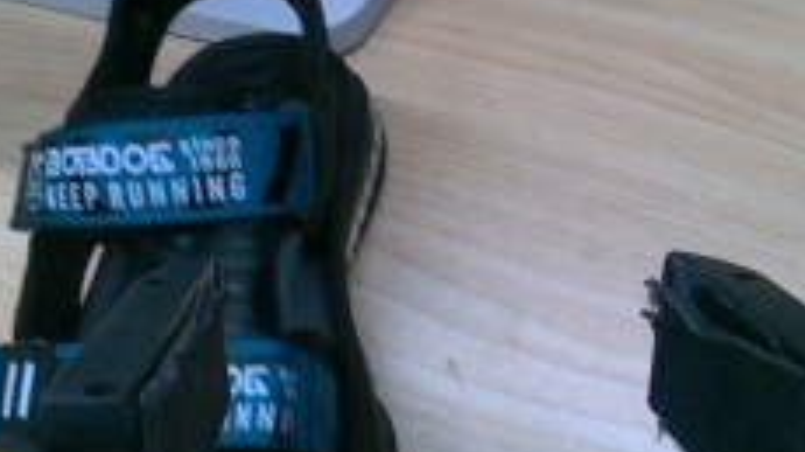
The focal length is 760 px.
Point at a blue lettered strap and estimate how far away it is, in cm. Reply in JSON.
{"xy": [190, 169], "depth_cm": 13.7}
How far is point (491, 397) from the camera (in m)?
0.194
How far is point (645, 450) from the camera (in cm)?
18.1
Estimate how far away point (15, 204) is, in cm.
16.3
